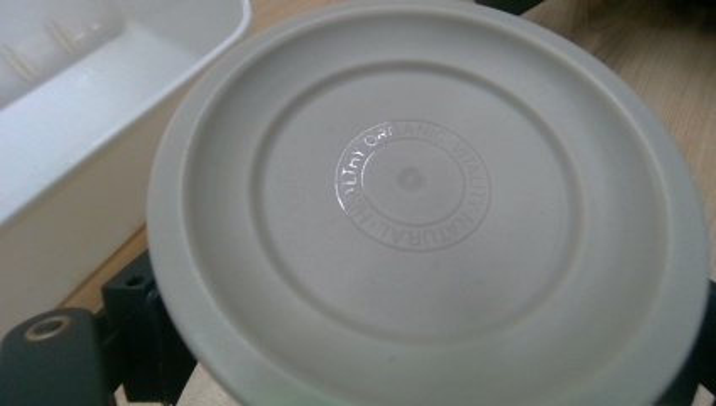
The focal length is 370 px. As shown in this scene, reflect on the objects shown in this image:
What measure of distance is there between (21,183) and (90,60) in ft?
0.265

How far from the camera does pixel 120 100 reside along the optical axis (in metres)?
0.186

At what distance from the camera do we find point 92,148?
0.339ft

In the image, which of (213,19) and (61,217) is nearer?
(61,217)

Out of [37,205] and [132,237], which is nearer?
[37,205]

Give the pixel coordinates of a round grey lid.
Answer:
[423,203]

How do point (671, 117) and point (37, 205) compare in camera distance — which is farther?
point (671, 117)

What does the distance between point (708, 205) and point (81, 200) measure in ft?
0.751

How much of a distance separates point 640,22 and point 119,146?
0.266m

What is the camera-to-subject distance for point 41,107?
7.27 inches

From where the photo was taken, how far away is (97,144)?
10.4 centimetres

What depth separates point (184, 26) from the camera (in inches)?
7.24

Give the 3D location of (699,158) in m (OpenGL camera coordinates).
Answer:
(0.151, 0.019, -0.159)

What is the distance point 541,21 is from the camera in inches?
8.25

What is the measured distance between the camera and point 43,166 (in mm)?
166

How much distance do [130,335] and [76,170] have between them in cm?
6.4

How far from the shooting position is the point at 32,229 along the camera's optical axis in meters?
0.101

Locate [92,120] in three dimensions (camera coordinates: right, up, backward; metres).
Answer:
(-0.131, 0.040, -0.179)
